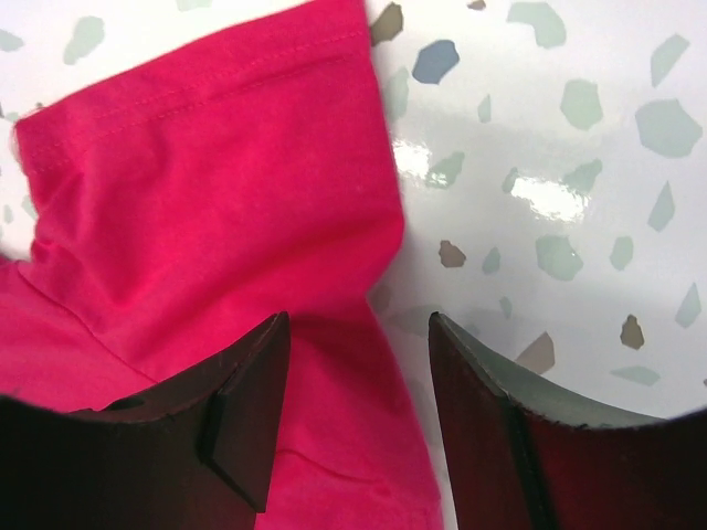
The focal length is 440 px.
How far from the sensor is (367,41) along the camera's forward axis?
144mm

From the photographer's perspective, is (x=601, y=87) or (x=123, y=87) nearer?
(x=601, y=87)

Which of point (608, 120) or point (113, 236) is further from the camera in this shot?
point (113, 236)

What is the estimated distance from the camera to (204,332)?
7.23 inches

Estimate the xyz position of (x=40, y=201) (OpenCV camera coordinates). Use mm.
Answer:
(-132, -29, 177)

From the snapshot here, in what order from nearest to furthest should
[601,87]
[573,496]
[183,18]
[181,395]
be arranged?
1. [573,496]
2. [181,395]
3. [601,87]
4. [183,18]

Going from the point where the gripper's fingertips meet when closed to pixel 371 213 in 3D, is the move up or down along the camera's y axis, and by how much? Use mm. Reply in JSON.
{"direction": "up", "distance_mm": 39}

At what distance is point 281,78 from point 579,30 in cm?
9.8

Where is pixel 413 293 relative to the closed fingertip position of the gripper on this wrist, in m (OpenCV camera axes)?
(0.021, -0.010, 0.014)

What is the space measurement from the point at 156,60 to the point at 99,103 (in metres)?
0.029

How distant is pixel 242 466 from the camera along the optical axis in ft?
0.299

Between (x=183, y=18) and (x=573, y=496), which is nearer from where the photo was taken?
(x=573, y=496)

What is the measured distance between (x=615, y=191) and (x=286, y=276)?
0.119 m

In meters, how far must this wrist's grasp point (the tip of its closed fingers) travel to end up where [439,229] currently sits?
0.045

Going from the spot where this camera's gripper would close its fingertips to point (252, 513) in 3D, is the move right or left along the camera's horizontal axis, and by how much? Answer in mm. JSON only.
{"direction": "left", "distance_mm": 24}

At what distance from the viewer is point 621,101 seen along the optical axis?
0.441 ft

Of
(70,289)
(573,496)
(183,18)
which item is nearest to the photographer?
(573,496)

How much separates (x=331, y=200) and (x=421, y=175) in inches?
1.30

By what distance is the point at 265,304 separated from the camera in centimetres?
17.4

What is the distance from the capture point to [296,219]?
159 mm

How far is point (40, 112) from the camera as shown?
0.169 m

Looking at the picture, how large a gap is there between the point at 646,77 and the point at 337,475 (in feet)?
0.591

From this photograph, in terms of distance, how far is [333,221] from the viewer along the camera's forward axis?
15.9 cm

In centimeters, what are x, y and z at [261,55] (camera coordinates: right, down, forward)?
(-3.5, -7.6, 15.1)

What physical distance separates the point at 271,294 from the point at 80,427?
0.130m

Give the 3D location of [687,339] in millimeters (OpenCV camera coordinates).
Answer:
(111, 23, 147)

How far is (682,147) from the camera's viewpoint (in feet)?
0.439
